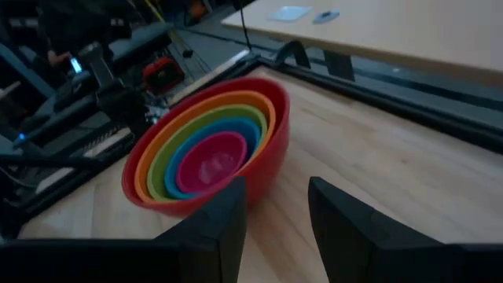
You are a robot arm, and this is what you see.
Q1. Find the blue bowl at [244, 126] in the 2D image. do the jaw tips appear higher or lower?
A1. Lower.

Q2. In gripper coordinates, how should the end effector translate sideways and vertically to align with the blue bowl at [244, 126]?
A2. Left by 25 mm / down by 58 mm.

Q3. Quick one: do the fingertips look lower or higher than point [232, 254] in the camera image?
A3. Higher.

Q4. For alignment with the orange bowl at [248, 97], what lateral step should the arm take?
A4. Left by 18 mm.

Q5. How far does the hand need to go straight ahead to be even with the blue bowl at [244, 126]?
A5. Around 279 mm.

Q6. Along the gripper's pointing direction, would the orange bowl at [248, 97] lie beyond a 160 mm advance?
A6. Yes.

